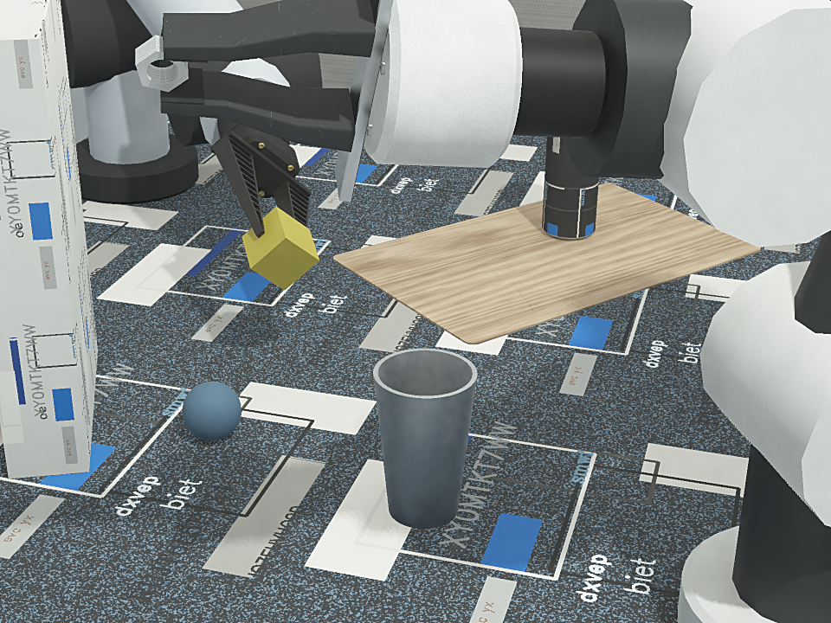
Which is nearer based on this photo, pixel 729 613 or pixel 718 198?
pixel 718 198

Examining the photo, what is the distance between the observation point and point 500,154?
0.56 metres

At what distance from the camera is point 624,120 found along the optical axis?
557 mm

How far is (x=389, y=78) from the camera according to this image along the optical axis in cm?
53.5

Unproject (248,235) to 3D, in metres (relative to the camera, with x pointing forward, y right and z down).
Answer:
(1.021, -0.128, -0.058)

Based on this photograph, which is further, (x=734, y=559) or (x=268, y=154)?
(x=268, y=154)

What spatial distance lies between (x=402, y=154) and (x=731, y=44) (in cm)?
14.0

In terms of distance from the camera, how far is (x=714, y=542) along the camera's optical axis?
807 mm

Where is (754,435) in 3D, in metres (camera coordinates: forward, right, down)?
(0.704, 0.179, 0.066)

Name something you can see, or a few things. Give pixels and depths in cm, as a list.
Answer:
- nut [161, 74]: 55.2 cm
- cup [424, 432]: 83.6 cm

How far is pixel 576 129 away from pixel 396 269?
0.67 meters

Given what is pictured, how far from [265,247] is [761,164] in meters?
0.51

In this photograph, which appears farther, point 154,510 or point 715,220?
point 154,510

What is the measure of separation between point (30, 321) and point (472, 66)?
44.9cm

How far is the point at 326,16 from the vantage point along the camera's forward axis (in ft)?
1.76

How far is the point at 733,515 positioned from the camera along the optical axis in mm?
894

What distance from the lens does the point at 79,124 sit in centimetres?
378.1

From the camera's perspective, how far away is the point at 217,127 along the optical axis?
1144 mm
